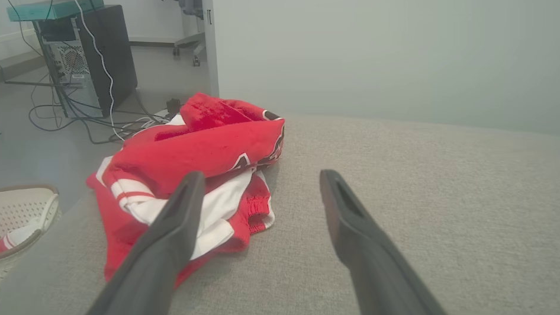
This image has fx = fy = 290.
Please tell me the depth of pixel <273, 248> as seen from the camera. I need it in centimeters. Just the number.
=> 25.6
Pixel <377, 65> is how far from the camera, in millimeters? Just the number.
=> 748
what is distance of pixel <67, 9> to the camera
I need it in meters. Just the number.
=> 0.943
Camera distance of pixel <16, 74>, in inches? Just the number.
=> 74.3
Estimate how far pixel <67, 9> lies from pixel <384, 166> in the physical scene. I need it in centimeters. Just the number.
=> 116.1
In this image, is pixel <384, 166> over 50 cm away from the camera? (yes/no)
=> No.
